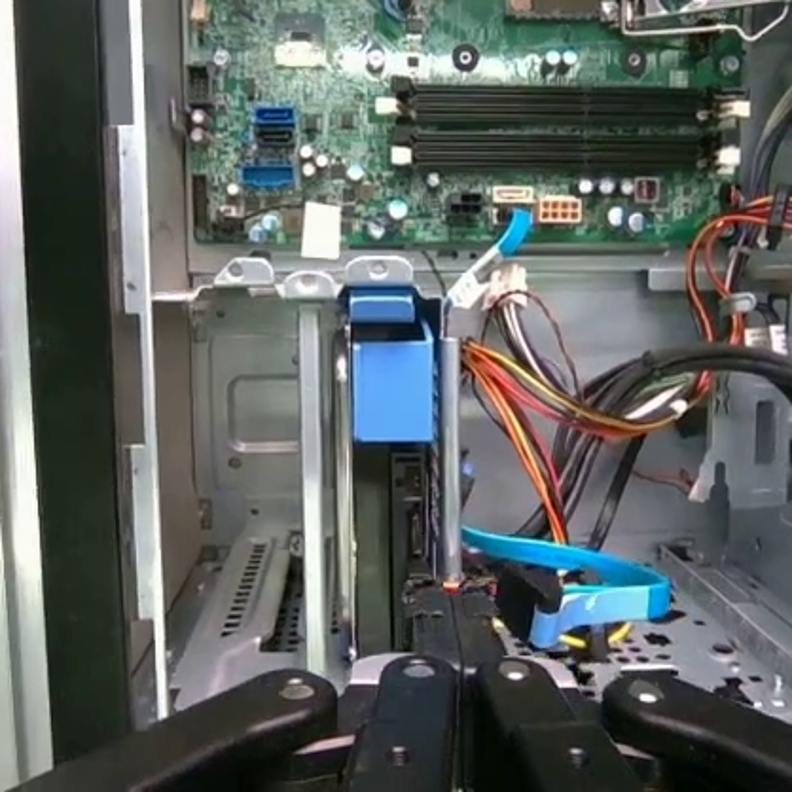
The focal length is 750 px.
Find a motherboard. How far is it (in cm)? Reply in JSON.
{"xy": [412, 61], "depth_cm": 32.8}
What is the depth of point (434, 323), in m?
0.207
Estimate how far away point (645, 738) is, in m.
0.103
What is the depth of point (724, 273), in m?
0.335
